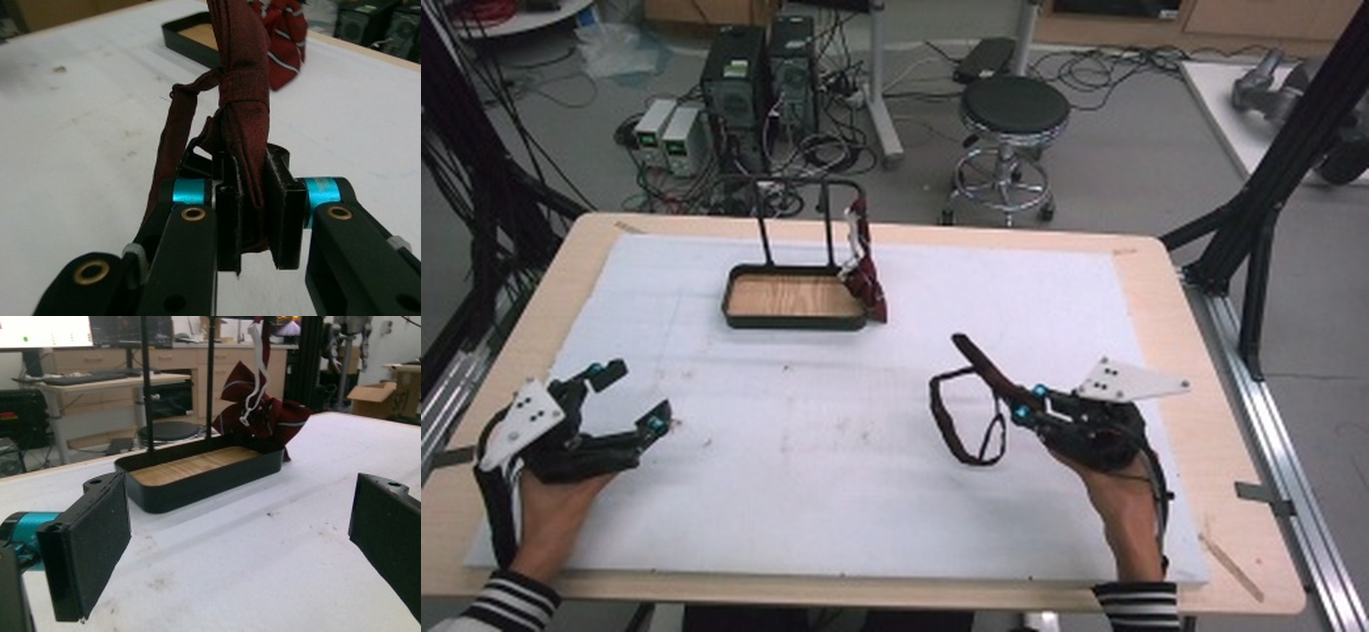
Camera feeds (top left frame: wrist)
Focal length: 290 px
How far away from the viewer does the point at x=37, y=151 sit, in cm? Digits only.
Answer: 28.6
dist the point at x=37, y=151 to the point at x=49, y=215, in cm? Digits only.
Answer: 8.9
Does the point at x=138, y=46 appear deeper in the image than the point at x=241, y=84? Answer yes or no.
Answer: yes
